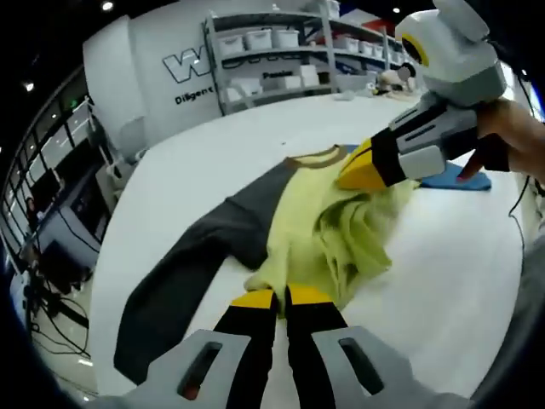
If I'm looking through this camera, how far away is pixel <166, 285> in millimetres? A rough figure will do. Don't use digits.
One hundred seventy-three millimetres
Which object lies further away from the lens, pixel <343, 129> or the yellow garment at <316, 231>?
Pixel <343, 129>
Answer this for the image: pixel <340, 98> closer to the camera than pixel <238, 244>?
No
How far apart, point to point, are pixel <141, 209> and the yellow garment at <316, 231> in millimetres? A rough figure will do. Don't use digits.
Three hundred sixty-five millimetres
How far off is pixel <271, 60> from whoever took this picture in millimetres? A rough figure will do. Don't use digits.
Two thousand fifty-four millimetres
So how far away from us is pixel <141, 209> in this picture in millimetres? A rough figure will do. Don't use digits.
Three hundred thirteen millimetres
